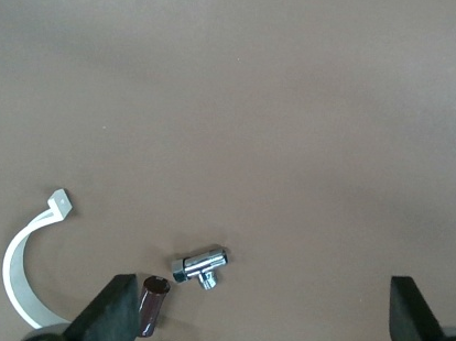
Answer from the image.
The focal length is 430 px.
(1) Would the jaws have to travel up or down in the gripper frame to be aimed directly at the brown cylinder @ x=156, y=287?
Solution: down
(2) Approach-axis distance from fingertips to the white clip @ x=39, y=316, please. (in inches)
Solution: approx. 11.6 inches
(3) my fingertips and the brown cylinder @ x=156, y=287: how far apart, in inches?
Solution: approx. 13.6 inches
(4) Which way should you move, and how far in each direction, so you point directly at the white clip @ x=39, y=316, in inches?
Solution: 10.7 inches to the left and 6.4 inches down
